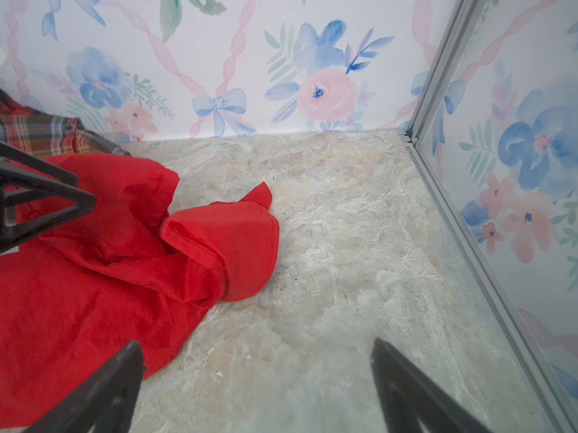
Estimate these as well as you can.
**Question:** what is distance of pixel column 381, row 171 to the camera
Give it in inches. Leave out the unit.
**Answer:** 22.0

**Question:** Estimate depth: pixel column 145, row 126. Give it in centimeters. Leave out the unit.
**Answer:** 64.1

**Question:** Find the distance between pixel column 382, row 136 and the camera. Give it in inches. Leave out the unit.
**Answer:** 25.1

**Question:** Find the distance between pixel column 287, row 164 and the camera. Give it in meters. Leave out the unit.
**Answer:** 0.572

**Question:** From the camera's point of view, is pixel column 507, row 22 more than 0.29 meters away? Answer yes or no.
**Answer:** yes

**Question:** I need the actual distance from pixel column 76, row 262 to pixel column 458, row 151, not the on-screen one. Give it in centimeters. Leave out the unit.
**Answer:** 70.4

